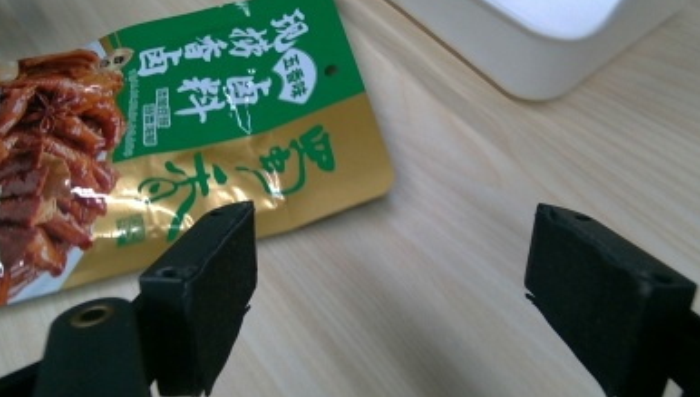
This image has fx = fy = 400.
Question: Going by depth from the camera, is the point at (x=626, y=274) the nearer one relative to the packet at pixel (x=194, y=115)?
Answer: Yep.

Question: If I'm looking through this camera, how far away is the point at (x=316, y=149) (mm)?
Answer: I'd estimate 198 mm.

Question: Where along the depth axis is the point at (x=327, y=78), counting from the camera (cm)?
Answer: That's 21.6 cm.

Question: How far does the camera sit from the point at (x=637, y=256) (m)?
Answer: Its depth is about 0.070 m.

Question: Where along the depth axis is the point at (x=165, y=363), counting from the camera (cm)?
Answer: 6.6 cm, roughly.

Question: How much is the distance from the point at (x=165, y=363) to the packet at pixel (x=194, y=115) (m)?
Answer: My estimate is 0.169 m.

